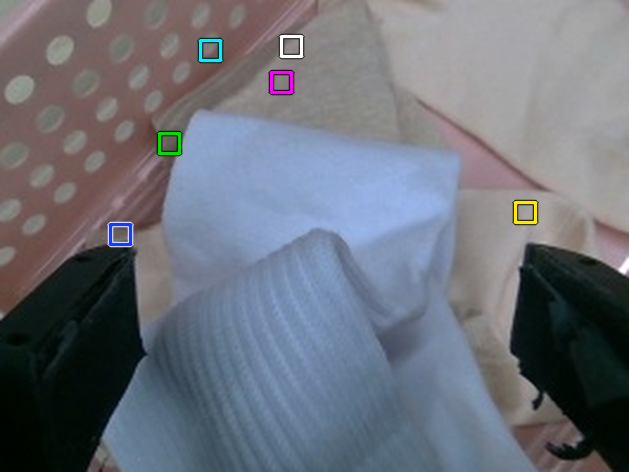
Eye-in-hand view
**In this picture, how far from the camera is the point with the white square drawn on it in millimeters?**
Its depth is about 190 millimeters.

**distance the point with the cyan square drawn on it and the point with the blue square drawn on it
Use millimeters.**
approx 76 millimeters

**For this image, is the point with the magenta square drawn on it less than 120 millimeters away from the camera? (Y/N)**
N

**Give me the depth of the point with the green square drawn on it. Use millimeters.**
I'd say 185 millimeters.

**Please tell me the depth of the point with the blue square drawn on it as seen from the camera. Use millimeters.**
About 188 millimeters from the camera.

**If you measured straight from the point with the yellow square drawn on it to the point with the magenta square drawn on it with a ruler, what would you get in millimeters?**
The distance is about 99 millimeters.

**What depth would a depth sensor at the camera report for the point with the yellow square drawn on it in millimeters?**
Somewhere near 189 millimeters.

